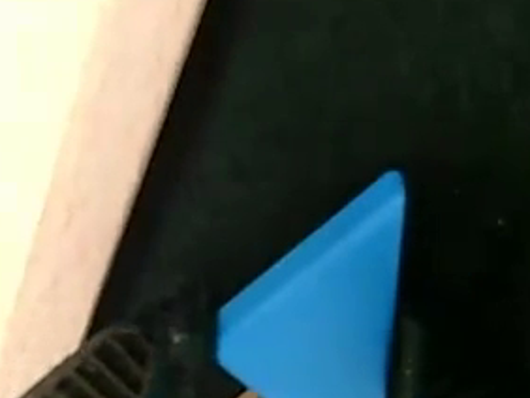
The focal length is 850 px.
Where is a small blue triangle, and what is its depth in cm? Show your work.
Location: (327, 327)
Opposite edges: (219, 311), (393, 327)
Span in the image = √((393 − 219)² + (327 − 311)²) = 175 px
Real span ≈ 2.4 cm
Distance from the camera = focal length × real span ÷ span in the image = 850 × 2.4 ÷ 175 = 11.7 cm
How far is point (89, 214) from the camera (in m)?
0.109
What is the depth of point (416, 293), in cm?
11.5
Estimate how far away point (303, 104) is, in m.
0.104
